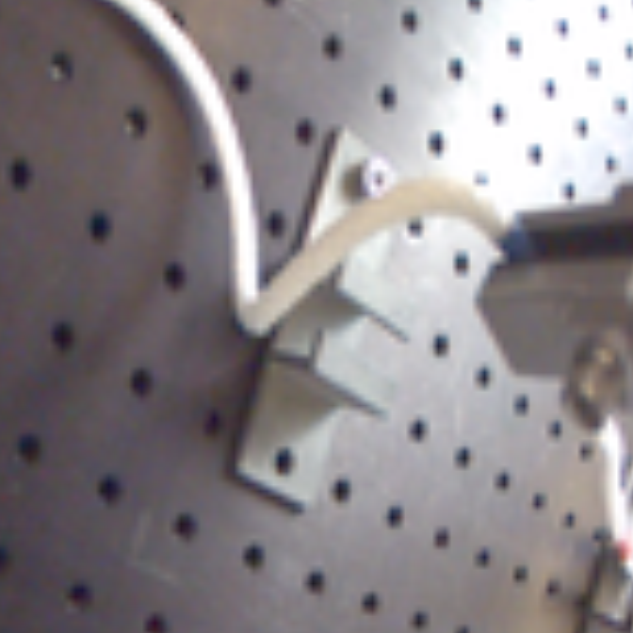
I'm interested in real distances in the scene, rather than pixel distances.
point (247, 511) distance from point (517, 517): 0.12 m
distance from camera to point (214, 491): 0.20 m
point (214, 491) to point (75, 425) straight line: 0.04 m
